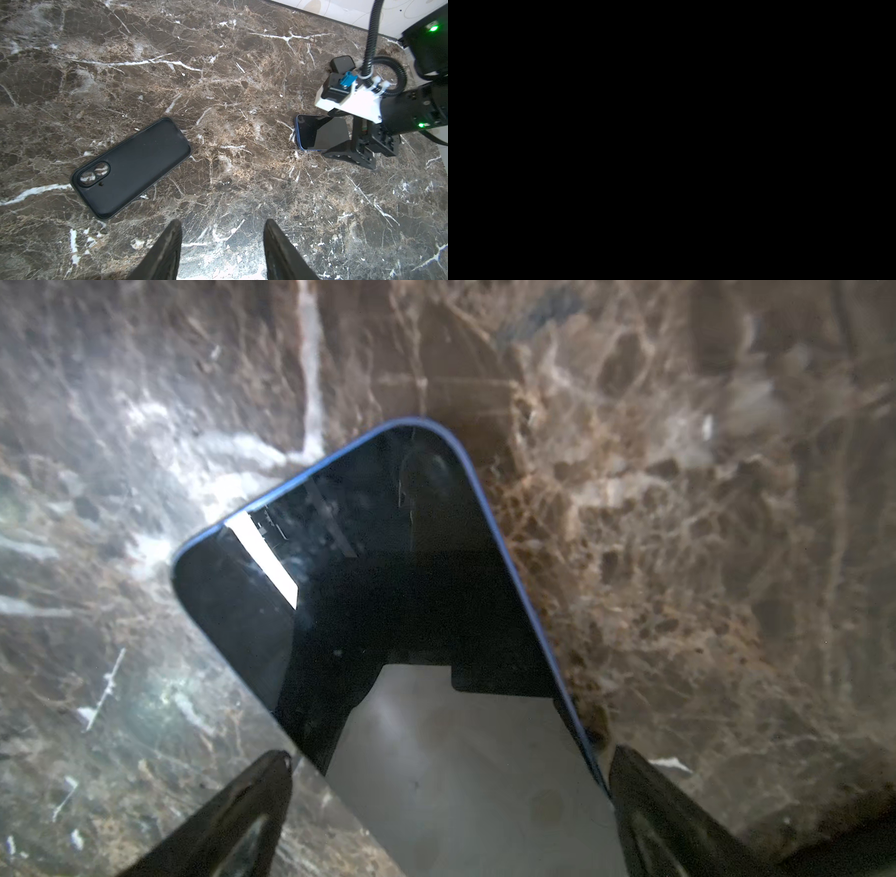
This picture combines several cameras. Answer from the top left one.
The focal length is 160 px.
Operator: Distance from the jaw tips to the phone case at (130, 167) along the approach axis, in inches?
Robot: 5
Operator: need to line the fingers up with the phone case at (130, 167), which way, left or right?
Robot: left
